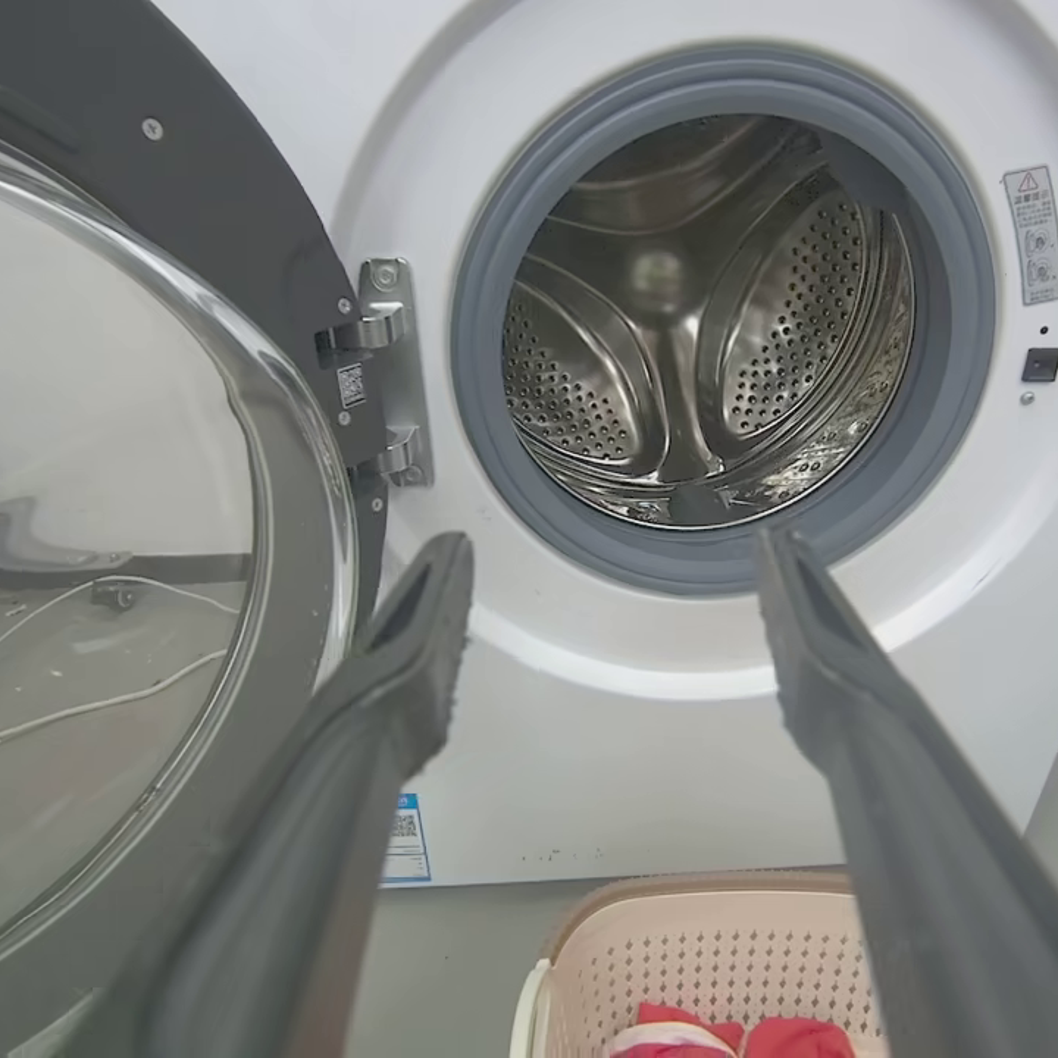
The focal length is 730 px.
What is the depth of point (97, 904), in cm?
28.9
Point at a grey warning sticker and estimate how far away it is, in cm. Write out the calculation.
Position in the image: (1027, 185)
Edges: (1026, 169), (1047, 301)
Size in the image = sqrt((1047 - 1026)^2 + (301 - 169)^2) = 134 px
Physical size: about 8.0 cm
Distance = focal length * physical size / size in the image = 730 * 8.0 / 134 = 43.6 cm
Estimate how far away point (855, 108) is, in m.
0.387
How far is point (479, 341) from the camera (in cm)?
43.5
